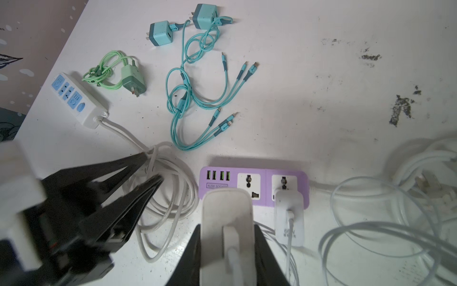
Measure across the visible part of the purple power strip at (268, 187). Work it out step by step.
True size ≈ 15.8 cm
Edges: (199, 183), (309, 190)
Apparent size = √((309 - 199)² + (190 - 183)²) = 110 px
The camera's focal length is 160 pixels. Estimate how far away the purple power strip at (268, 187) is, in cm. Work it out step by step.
Depth = focal length · true size / apparent size = 160 · 15.8 / 110 = 23.0 cm
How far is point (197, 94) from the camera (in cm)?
32.7
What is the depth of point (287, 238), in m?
0.17
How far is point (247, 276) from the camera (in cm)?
7.2
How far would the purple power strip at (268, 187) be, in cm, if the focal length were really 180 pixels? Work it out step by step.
Depth = focal length · true size / apparent size = 180 · 15.8 / 110 = 25.9 cm
